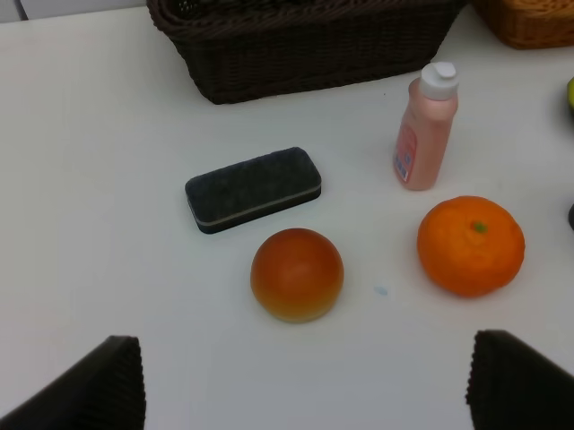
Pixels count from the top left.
Estimate the peach fruit's real width, not how big it looks in the image. (in centimeters) A rough figure will do.

6 centimeters

I'd like the real length of the eraser, please. (in centimeters) A rough figure will do.

10 centimeters

How far do you reckon the eraser located at (254, 189) is from the peach fruit located at (296, 273) in centimeters? A rough figure will do.

10 centimeters

Depth check: which is nearer the camera, the dark basket or the peach fruit?

the peach fruit

